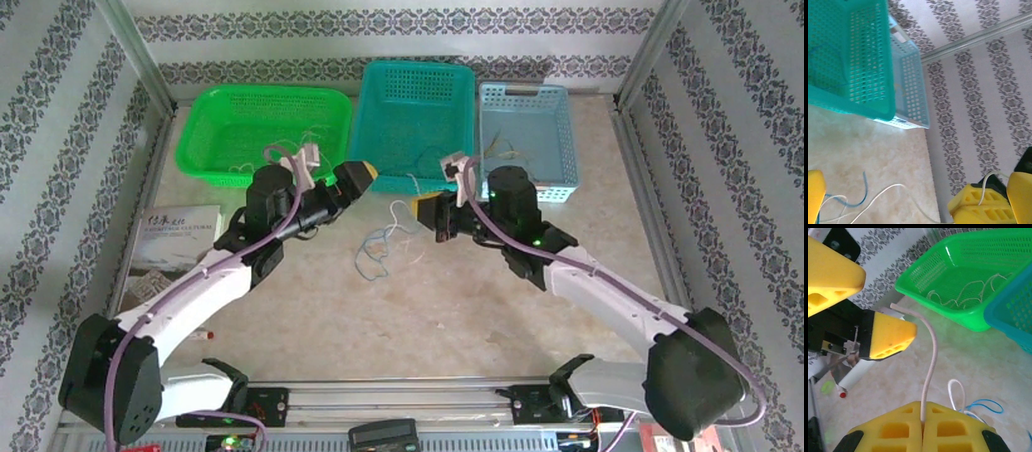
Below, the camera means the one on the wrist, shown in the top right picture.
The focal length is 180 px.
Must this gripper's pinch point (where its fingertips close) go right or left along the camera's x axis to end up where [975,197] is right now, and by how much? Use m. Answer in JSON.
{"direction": "right", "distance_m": 0.056}

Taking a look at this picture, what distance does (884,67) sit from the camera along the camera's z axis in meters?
0.38

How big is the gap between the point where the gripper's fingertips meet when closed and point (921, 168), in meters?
0.56

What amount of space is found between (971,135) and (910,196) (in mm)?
354

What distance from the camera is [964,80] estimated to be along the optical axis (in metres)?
0.79

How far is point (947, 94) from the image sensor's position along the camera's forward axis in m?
0.81

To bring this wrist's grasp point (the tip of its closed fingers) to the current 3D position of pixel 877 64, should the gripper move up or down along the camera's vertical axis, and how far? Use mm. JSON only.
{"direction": "up", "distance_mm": 135}

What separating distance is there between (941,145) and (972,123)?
15.9 cm

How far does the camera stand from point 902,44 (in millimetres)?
605

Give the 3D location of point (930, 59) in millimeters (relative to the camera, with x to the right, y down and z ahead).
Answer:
(46, -241, 846)

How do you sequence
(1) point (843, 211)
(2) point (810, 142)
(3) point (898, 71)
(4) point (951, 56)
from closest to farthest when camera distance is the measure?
1. (2) point (810, 142)
2. (1) point (843, 211)
3. (3) point (898, 71)
4. (4) point (951, 56)

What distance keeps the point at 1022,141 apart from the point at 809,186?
28.44 inches

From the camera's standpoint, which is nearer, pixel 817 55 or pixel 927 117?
pixel 817 55

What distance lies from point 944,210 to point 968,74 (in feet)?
1.86

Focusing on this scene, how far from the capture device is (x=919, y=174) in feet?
1.99

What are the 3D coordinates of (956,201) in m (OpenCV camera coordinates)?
(0.034, 0.083, 0.170)

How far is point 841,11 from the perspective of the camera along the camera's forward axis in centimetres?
43.2

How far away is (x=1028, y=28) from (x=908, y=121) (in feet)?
2.02

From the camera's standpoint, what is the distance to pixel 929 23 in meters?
0.66

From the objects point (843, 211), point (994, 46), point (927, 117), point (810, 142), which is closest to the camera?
point (810, 142)

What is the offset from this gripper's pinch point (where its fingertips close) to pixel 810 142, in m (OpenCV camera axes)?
(-0.175, 0.014, 0.198)

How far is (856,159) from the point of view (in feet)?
1.22

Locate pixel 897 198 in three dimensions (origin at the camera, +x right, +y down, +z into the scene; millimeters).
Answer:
(-57, 223, 466)

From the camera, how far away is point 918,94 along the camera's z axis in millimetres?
603

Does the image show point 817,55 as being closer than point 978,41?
Yes

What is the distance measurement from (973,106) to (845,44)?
20.97 inches

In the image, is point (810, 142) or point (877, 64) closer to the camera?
point (810, 142)
